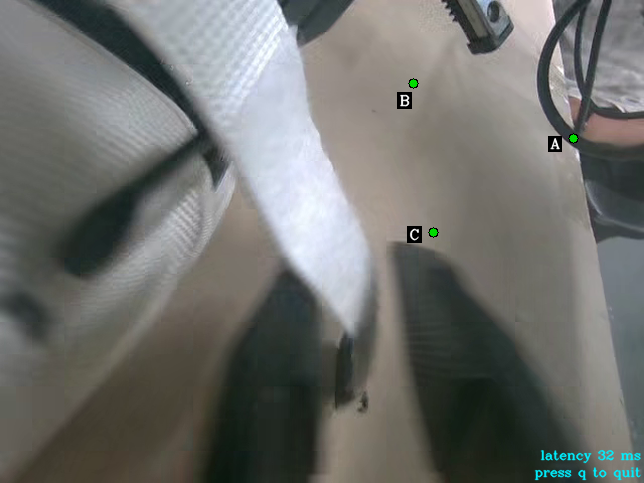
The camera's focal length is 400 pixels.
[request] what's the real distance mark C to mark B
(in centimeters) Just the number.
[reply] 10
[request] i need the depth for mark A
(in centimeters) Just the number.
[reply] 17
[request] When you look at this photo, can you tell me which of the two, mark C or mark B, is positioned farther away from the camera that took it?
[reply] mark B
